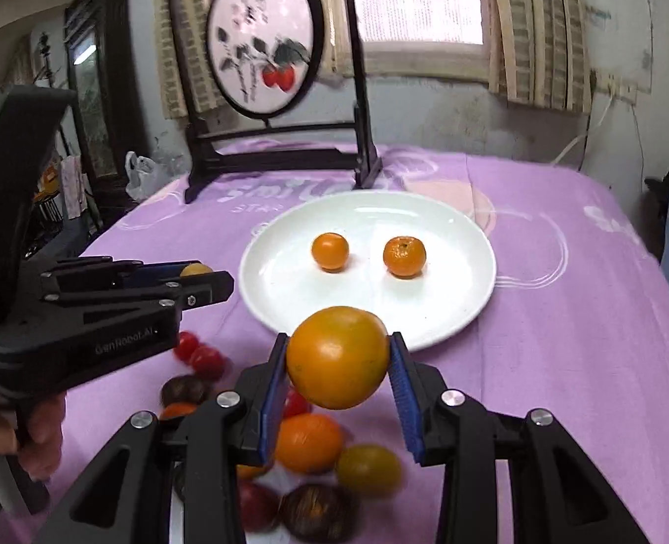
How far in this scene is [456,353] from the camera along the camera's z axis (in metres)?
0.227

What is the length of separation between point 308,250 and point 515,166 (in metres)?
0.399

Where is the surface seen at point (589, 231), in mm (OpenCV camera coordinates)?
(336, -51, 292)

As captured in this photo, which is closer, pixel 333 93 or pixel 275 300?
pixel 275 300

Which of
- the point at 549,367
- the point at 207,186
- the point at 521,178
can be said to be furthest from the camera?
the point at 207,186

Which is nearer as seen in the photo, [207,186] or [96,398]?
[96,398]

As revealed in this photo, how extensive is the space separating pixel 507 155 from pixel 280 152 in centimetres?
82.6

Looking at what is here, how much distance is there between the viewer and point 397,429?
188mm

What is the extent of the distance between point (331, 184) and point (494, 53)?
668mm

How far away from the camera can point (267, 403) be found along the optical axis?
8.0 centimetres

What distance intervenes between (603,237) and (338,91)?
962mm

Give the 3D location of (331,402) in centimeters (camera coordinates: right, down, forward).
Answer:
(-0.1, 4.5, 9.8)

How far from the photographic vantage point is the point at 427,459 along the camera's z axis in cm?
6.3

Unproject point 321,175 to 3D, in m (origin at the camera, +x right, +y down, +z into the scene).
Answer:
(-0.023, -0.168, 0.513)

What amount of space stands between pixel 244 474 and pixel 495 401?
0.182 meters

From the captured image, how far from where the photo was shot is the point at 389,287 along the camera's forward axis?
0.955 ft

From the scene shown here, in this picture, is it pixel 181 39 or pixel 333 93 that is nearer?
pixel 181 39

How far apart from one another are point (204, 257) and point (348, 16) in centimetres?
38.2

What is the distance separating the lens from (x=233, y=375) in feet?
0.775

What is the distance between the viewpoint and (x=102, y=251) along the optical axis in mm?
411

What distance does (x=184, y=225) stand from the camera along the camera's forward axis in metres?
0.444

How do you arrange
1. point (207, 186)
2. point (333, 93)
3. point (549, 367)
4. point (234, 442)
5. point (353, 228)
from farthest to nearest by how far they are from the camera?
point (333, 93) > point (207, 186) > point (353, 228) > point (549, 367) > point (234, 442)

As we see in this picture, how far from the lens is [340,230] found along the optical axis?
0.375 metres
